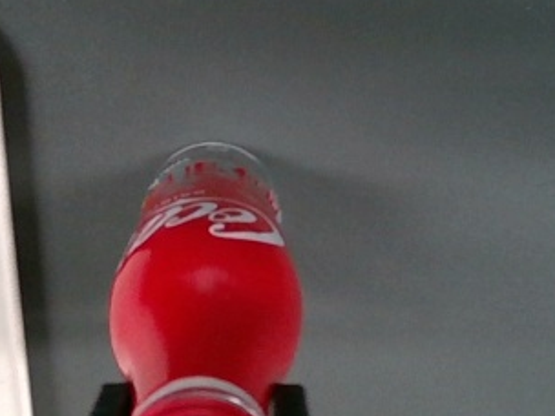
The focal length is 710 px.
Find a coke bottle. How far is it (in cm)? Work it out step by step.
Pixel: (201, 301)
Opposite edges: (117, 364), (291, 364)
Size in pixels = 291 - 117 = 174 px
Physical size ≈ 4.0 cm
Depth = focal length · physical size / size in pixels = 710 · 4.0 / 174 = 16.3 cm
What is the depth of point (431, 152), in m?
0.279
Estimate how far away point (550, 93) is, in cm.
27.6
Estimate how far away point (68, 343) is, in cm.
29.2
